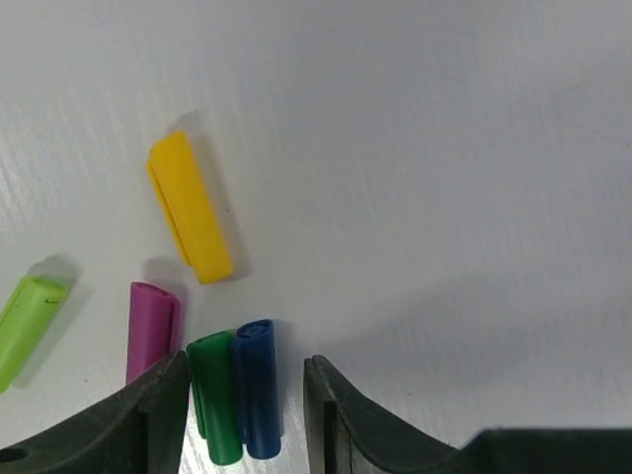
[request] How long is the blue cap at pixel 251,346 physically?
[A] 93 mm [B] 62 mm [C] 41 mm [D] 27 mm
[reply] [C]
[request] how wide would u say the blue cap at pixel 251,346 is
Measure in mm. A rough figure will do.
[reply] 12 mm
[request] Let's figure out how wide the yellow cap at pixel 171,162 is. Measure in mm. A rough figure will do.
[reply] 13 mm
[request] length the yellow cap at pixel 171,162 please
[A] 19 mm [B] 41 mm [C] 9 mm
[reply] [B]
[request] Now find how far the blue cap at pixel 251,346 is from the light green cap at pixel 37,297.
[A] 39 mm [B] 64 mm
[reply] [B]
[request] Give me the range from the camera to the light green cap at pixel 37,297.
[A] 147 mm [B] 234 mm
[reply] [A]
